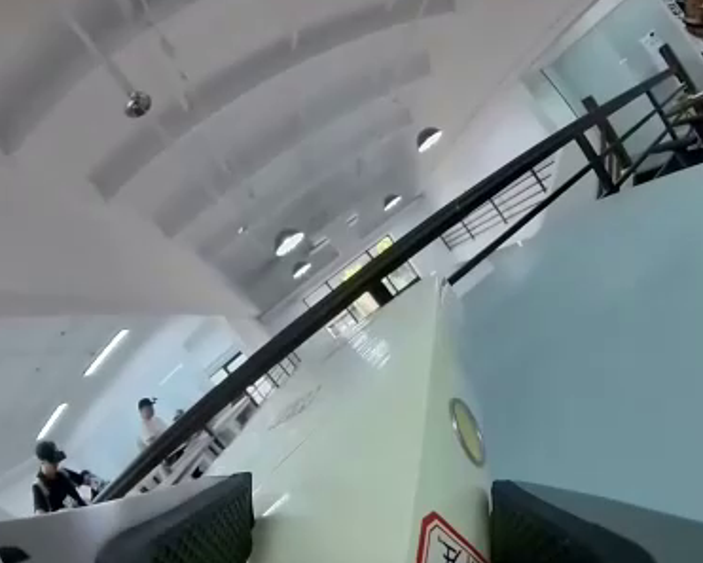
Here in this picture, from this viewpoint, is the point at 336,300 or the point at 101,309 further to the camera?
the point at 101,309

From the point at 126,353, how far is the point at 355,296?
5.905m

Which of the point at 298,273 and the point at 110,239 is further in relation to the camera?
the point at 298,273

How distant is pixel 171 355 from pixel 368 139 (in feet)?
19.943

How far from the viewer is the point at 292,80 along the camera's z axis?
150.97 inches

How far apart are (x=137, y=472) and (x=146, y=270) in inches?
118.76

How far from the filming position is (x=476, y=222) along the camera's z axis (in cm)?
750.0

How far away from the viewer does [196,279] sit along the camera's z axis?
4.654 m

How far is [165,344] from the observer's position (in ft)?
16.951

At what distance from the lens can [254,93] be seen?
3615mm

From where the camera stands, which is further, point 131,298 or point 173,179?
point 173,179

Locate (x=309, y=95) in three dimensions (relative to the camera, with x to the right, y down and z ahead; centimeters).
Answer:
(-65.1, -291.8, 429.2)

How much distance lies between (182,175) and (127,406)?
14.494ft

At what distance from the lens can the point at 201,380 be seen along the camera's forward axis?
17.209ft

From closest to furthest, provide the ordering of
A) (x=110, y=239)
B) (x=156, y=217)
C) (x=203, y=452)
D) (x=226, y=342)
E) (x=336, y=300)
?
(x=336, y=300), (x=203, y=452), (x=110, y=239), (x=156, y=217), (x=226, y=342)

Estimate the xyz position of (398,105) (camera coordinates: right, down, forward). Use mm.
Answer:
(949, -3753, 5815)

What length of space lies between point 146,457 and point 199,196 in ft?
14.185

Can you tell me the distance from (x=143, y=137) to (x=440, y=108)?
5632mm

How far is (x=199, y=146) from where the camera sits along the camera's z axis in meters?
3.681

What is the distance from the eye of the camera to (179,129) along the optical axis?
323.5 centimetres

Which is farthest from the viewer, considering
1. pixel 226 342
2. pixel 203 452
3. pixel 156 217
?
pixel 226 342

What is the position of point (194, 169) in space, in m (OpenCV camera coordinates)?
(-2.236, -1.673, 3.905)

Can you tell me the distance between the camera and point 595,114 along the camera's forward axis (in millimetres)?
1366
